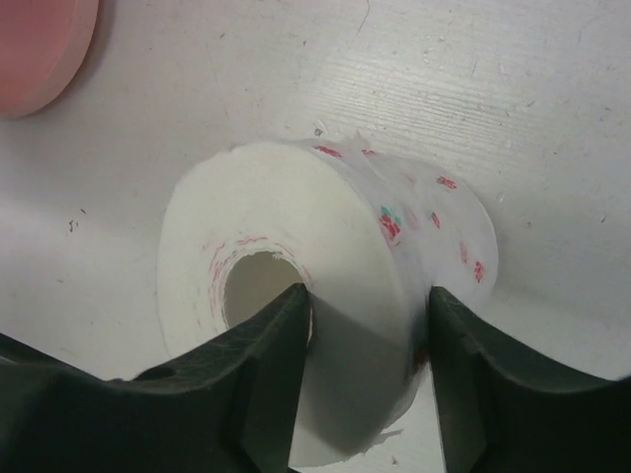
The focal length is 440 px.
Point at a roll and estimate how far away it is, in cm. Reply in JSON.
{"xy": [350, 220], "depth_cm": 12.9}
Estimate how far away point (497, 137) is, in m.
0.234
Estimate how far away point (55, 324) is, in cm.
32.9
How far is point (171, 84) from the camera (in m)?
0.276
